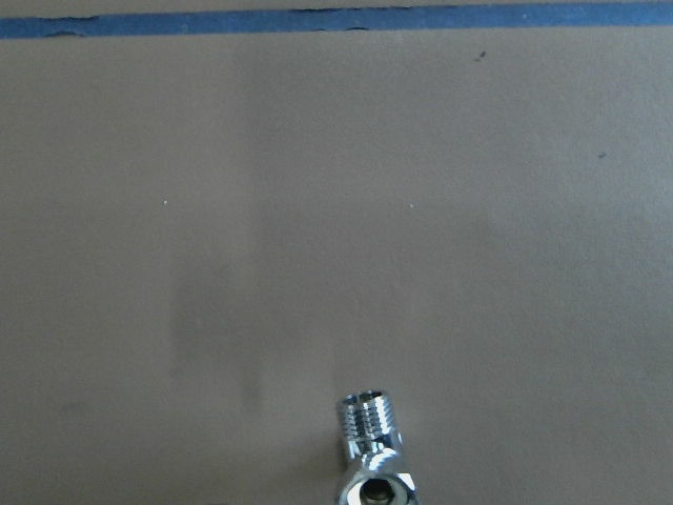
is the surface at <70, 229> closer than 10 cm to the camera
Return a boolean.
False

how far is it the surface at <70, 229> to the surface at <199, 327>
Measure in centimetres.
7.3 cm

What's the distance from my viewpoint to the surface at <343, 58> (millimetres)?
210 mm

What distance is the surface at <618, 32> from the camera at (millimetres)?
203 mm

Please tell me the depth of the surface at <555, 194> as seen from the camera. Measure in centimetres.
20.2 cm

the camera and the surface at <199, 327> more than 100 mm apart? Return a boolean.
True

